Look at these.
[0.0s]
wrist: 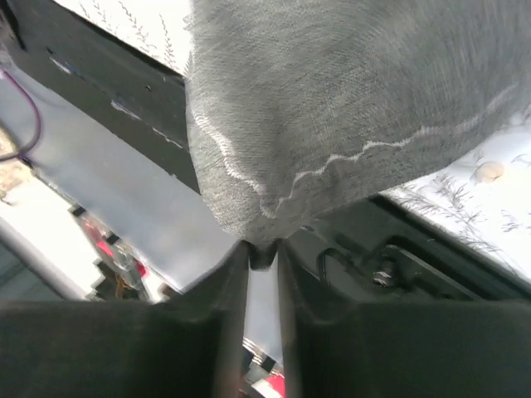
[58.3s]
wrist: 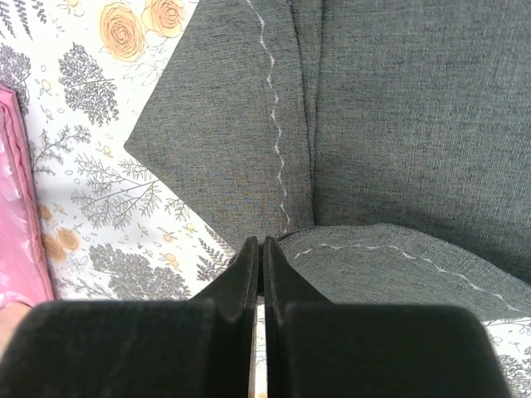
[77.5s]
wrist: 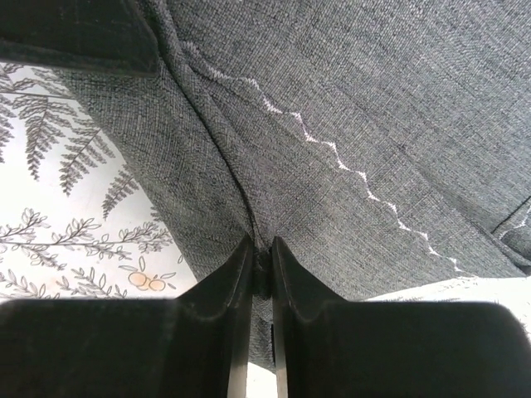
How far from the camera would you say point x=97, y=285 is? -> Looks like 16.6 centimeters.
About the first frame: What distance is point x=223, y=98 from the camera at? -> That's 11.0 centimeters.
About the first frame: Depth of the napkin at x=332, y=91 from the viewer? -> The napkin at x=332, y=91 sits about 11.0 centimeters away.
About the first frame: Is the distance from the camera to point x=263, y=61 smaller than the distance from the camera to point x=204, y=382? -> No.
